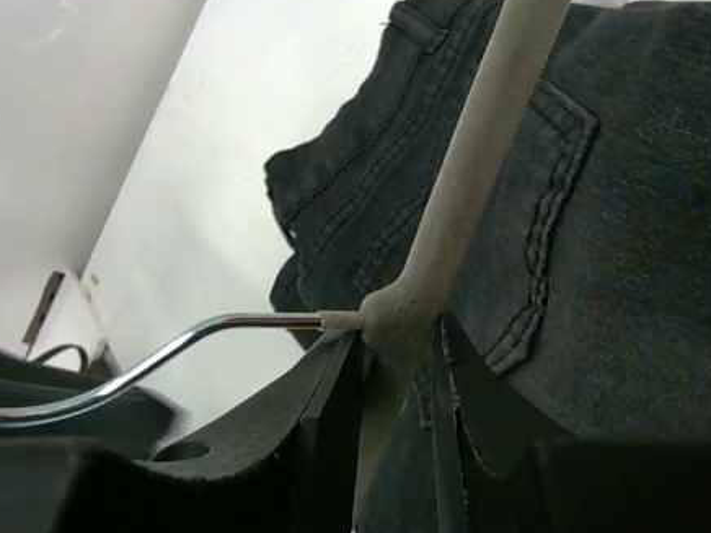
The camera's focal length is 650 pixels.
additional distance pixel (x=168, y=331) beyond pixel (x=584, y=519)	51.6 centimeters
additional distance pixel (x=108, y=48) beyond pixel (x=307, y=48)	21.3 centimeters
additional distance pixel (x=313, y=83) beyond pixel (x=406, y=320)	34.8 centimeters
pixel (x=178, y=80) depth (from camera)	71.8 centimeters
distance pixel (x=108, y=48) to pixel (x=168, y=331)	35.8 centimeters
pixel (x=178, y=80) to pixel (x=406, y=320) dist	65.3 centimeters
